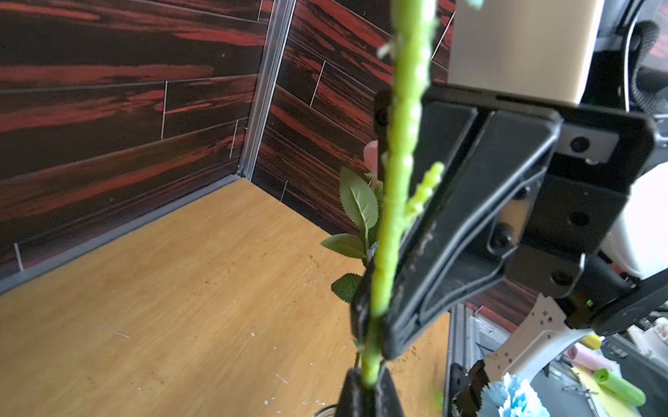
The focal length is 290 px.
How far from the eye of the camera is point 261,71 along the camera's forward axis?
0.759m

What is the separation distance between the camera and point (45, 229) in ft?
1.575

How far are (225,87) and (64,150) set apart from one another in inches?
12.64

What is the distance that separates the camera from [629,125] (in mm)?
89

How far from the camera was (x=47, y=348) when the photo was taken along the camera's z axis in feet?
1.376

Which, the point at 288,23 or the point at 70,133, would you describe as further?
the point at 288,23

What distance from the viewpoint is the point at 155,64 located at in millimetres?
501

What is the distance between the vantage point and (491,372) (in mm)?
486

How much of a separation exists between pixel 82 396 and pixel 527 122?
54.9 centimetres

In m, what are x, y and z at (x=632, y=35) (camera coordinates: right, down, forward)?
(0.154, -0.084, 0.135)

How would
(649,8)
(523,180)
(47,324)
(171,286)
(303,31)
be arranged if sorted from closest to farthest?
(523,180) < (649,8) < (47,324) < (171,286) < (303,31)

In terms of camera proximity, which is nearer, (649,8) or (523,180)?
(523,180)

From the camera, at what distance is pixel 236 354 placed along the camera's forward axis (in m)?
0.494

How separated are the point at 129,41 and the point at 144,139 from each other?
0.157 metres

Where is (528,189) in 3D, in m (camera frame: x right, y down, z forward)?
(0.070, -0.006, 0.096)

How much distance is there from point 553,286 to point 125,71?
0.574m

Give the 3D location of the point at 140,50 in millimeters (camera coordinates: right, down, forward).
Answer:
(-286, -220, 467)

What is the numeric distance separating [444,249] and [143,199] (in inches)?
26.93

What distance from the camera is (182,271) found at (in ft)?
1.882

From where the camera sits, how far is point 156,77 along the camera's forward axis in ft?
1.682

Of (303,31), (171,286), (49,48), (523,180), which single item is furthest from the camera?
(303,31)

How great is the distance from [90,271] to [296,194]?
491 millimetres

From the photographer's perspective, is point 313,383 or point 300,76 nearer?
point 313,383
